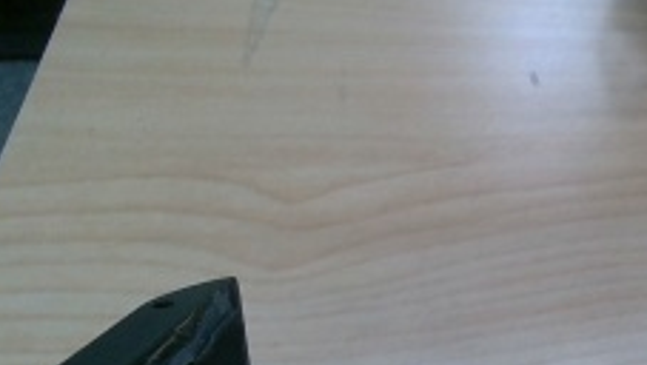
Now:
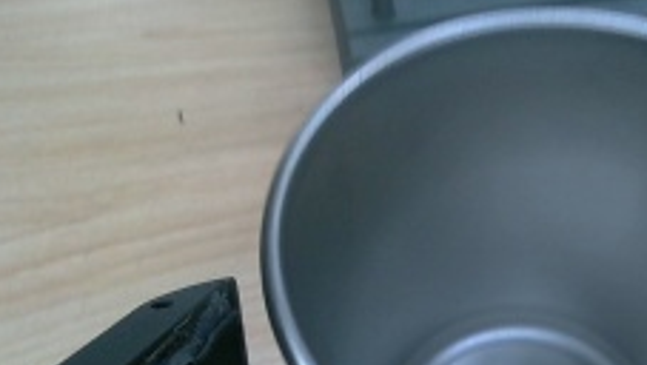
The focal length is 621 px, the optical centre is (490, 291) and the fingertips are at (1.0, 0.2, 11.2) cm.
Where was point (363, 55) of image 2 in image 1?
out of view
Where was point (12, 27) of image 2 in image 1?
out of view
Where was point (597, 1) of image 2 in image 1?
out of view
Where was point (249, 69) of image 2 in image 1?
[595, 42]
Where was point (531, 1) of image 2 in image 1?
out of view
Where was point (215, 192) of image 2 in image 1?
[581, 155]
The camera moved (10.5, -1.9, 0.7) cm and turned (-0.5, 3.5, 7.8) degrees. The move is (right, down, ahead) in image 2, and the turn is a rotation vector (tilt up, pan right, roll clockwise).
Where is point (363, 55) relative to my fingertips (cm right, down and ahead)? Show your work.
Same point in image 1: out of view, so can't triangulate
Estimated depth ≈ 23.0 cm
Right of the camera = (x − centre x) × depth / focal length = (363 − 490) × 23.0 / 621 = -4.7 cm
Down from the camera = (y − centre y) × depth / focal length = (55 − 291) × 23.0 / 621 = -8.7 cm
Offset = (right, down, depth) − fingertips = (-4.7, -8.7, 23.0) − (1.0, 0.2, 11.2) = (-5.7, -8.9, 11.8) cm
Between the fingers? no
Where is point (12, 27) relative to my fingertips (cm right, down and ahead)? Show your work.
Same point in image 1: out of view, so can't triangulate
Estimated depth ≈ 24.9 cm
Right of the camera ≈ -19.4 cm
Down from the camera ≈ -10.7 cm
Offset = (right, down, depth) − fingertips = (-19.4, -10.7, 24.9) − (1.0, 0.2, 11.2) = (-20.4, -10.9, 13.7) cm
Between the fingers? no
